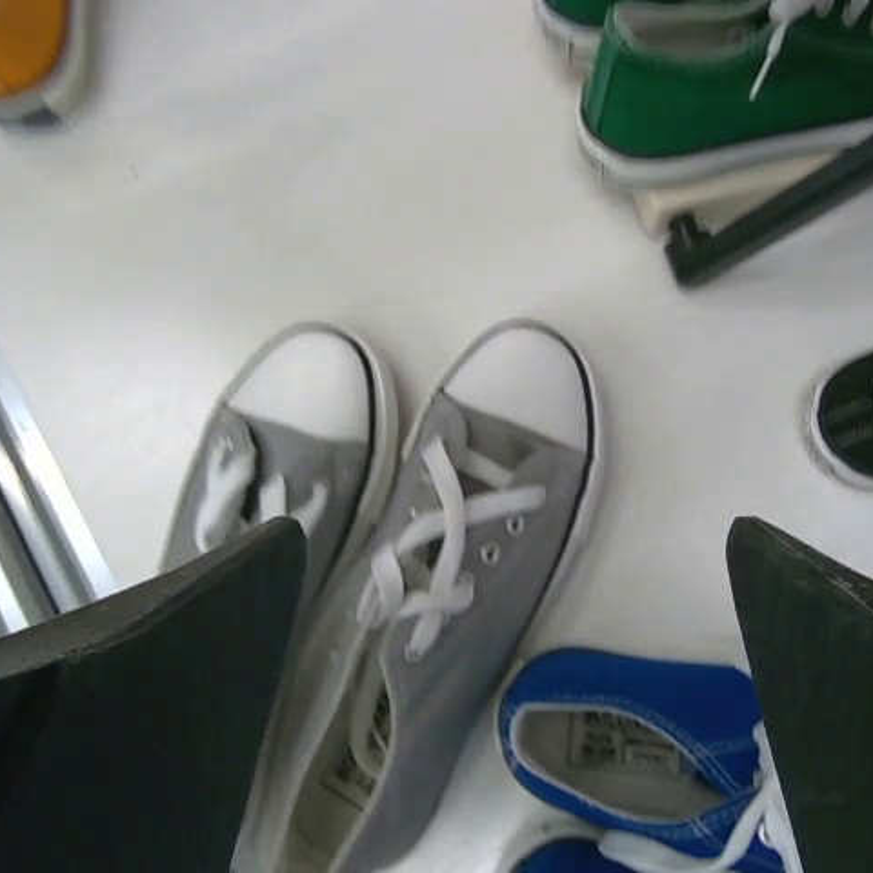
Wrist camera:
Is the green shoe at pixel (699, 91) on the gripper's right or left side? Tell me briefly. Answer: My answer: right.
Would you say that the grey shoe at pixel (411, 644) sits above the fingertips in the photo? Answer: Nope.
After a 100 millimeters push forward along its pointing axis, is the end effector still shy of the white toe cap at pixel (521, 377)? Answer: yep
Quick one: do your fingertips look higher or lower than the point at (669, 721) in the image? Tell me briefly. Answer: In the image, the fingertips appear higher than the point at (669, 721).
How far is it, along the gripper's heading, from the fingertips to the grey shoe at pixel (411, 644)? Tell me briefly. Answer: 30 millimeters.
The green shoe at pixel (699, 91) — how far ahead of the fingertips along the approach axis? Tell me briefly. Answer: 238 millimeters more.
